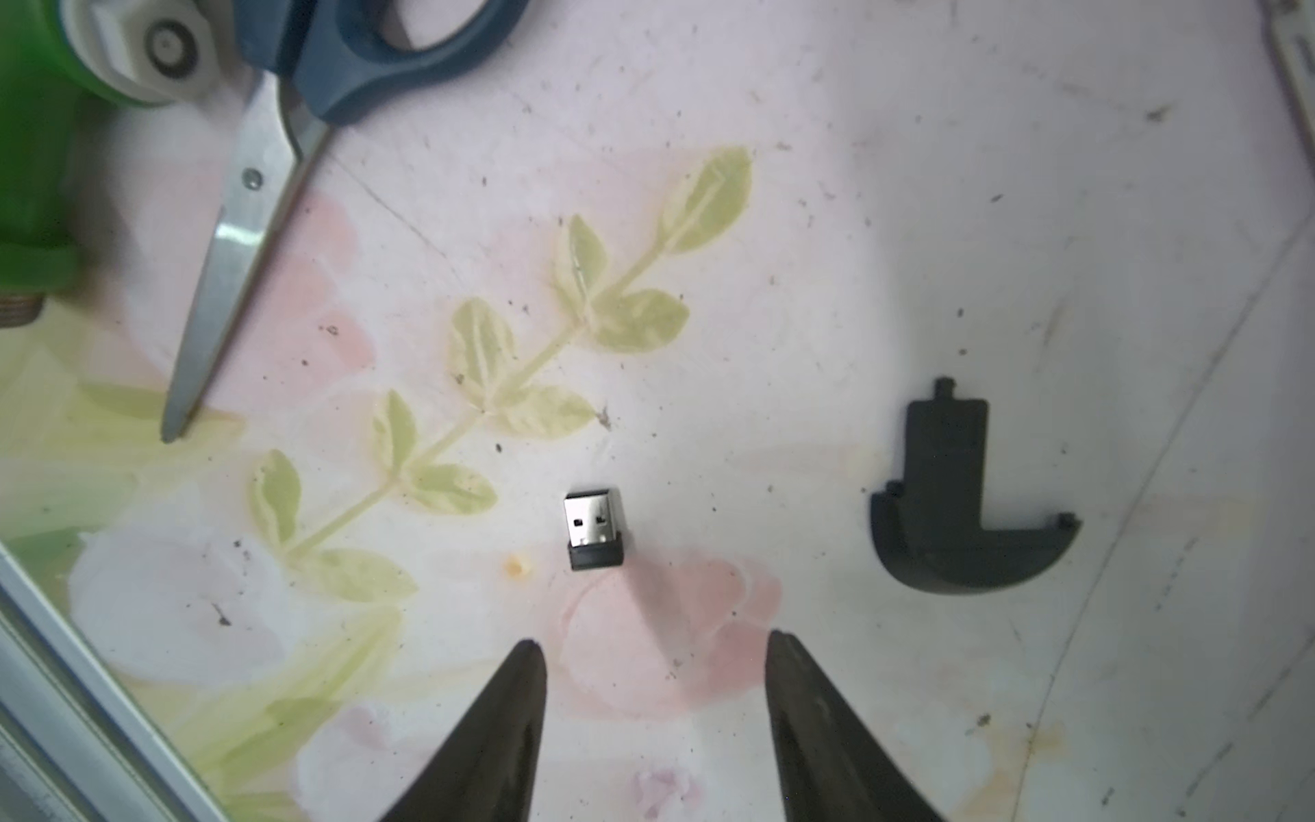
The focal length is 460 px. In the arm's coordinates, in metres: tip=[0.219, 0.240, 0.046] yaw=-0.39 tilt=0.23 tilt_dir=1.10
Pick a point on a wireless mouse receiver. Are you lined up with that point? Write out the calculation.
Wireless mouse receiver: at (594, 527)
Spot straight below the gripper: (651, 562)
Offset right in the picture: about -0.016 m
Offset up in the picture: about 0.012 m
Picture right, in the arm's axes = (cos(yaw), sin(yaw)) = (cos(-0.39), sin(-0.39)) = (0.925, -0.380)
Picture up, in the arm's axes = (-sin(yaw), cos(yaw)) = (0.380, 0.925)
Move = offset right * picture right + offset up * picture up = -0.016 * (0.925, -0.380) + 0.012 * (0.380, 0.925) = (-0.010, 0.017) m
Goal = tip + move = (0.219, 0.240) + (-0.010, 0.017) = (0.209, 0.257) m
Distance to move = sqrt((-0.010)^2 + 0.017^2) = 0.01972 m
Lined up (within 0.02 m)? 0.01972 < 0.02, so yes
